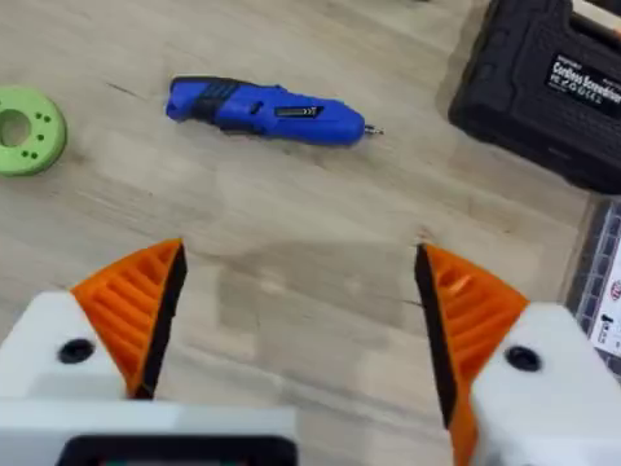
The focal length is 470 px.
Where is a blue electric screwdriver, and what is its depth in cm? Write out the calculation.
Pixel: (246, 108)
Endpoints: (271, 136), (278, 85)
Apparent size = sqrt((278 - 271)**2 + (136 - 85)**2) = 51 px
Physical size ~ 5.4 cm
Depth = focal length * physical size / apparent size = 470 * 5.4 / 51 = 49.8 cm
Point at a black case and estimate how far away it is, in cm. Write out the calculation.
Pixel: (597, 141)
Endpoints: (538, 164), (602, 28)
Apparent size = sqrt((602 - 538)**2 + (164 - 28)**2) = 150 px
Physical size ~ 15.8 cm
Depth = focal length * physical size / apparent size = 470 * 15.8 / 150 = 49.5 cm
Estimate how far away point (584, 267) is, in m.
0.550
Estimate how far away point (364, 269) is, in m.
0.522
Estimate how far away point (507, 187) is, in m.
0.550
